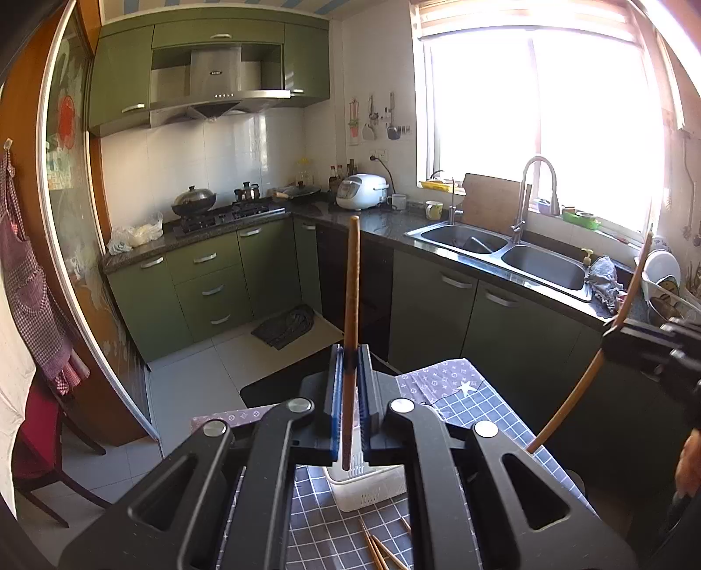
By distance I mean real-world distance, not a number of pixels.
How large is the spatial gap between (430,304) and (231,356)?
4.272ft

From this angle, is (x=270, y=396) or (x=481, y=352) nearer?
(x=481, y=352)

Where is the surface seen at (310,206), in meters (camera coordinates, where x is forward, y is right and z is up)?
(1.798, -0.259, 0.560)

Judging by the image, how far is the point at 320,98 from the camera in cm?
169.1

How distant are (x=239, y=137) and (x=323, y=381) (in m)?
2.218

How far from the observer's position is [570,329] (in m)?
0.600

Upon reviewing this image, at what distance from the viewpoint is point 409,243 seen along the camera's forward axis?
1.053 metres

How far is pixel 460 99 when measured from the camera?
119.4cm

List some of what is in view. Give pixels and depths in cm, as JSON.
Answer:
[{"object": "checked tablecloth", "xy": [476, 407], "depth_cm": 44.7}, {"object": "dark wooden chopstick", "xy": [352, 307], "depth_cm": 11.7}, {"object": "white utensil holder", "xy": [365, 487], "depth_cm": 23.7}]

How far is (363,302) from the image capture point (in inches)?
56.38

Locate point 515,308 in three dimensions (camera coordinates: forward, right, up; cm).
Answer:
(75.1, 53.8, -6.8)

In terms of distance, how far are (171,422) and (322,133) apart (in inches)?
89.59

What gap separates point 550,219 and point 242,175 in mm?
2091

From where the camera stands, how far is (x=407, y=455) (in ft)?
0.217

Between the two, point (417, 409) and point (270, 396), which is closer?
point (417, 409)

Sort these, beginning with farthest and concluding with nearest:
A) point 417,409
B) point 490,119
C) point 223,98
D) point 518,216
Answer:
point 223,98, point 490,119, point 518,216, point 417,409

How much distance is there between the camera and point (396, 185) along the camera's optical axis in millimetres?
1668

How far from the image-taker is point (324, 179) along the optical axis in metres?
2.042
